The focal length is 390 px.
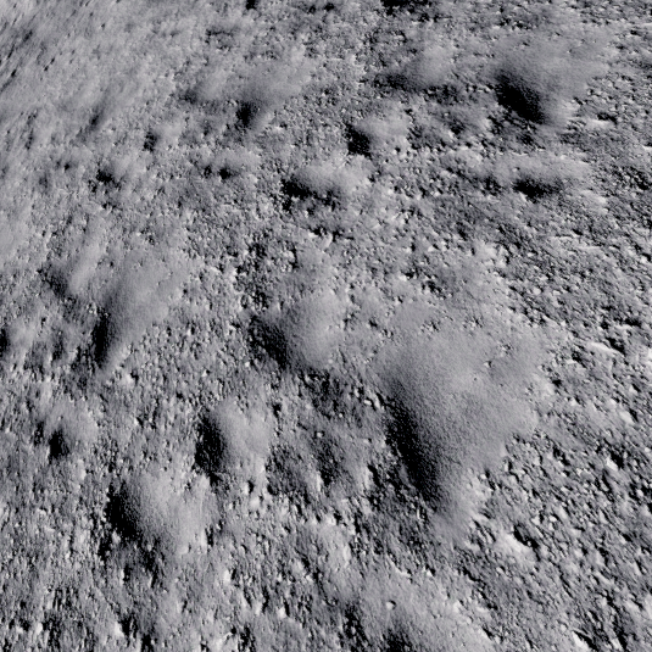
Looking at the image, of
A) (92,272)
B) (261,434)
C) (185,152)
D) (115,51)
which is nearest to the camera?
(261,434)

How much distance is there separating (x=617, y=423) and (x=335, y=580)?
92.4 inches

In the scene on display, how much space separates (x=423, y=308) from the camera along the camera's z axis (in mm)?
3689

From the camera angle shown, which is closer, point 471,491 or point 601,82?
point 471,491

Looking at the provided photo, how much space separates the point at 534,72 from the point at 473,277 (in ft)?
9.72

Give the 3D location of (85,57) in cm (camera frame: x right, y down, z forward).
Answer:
(-627, -703, 1014)

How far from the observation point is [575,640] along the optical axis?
2375mm

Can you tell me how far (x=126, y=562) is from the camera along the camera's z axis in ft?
11.8

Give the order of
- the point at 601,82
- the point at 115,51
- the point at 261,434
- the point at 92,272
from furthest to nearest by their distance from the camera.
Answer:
the point at 115,51 > the point at 92,272 > the point at 601,82 > the point at 261,434

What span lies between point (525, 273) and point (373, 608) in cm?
296

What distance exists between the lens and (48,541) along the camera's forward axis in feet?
13.0

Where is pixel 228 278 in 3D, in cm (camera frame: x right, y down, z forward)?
(-118, -59, 475)

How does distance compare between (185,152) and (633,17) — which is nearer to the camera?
(633,17)

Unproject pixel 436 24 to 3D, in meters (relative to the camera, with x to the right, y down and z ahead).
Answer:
(1.66, -4.50, 5.66)

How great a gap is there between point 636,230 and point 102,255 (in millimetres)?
6555

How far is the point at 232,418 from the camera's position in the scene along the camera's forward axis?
3868mm

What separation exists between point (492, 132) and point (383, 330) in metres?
2.72

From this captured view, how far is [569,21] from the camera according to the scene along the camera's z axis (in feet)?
15.6

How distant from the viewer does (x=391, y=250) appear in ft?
13.5

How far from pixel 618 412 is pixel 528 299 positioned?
3.60 feet

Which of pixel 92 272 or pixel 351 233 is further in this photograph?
pixel 92 272

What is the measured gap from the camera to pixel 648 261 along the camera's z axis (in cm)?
317

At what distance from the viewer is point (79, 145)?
7894 mm
